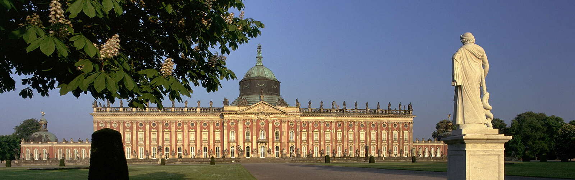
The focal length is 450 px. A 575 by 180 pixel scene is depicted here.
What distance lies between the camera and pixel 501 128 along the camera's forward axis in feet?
246

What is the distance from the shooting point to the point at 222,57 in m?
8.05

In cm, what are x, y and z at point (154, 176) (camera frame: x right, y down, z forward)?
(-808, 522, 2706)

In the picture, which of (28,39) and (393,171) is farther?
(393,171)

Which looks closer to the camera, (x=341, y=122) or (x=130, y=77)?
(x=130, y=77)

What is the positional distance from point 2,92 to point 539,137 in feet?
244

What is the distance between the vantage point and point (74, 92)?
6164 millimetres

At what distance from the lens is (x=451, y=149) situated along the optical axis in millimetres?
8602

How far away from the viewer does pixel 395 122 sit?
79.1 meters

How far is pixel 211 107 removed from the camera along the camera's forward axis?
74.2 meters

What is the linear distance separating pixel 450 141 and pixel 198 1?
5346mm

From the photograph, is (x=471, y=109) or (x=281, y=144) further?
(x=281, y=144)

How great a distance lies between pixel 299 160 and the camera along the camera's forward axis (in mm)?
64188

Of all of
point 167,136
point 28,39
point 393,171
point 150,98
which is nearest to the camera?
point 28,39

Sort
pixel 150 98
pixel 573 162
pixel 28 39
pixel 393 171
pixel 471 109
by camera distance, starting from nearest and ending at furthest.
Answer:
pixel 28 39 → pixel 150 98 → pixel 471 109 → pixel 393 171 → pixel 573 162

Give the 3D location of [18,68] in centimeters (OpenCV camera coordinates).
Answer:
(-421, -34, 700)

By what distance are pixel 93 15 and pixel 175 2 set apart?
7.32 ft

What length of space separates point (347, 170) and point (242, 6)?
26632mm

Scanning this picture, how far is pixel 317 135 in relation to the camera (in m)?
75.9

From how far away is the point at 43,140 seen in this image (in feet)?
249

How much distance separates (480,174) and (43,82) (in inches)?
306

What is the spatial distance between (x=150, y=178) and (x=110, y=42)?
19.9 meters

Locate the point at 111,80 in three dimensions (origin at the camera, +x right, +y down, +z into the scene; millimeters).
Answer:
(-2015, -113, 5121)
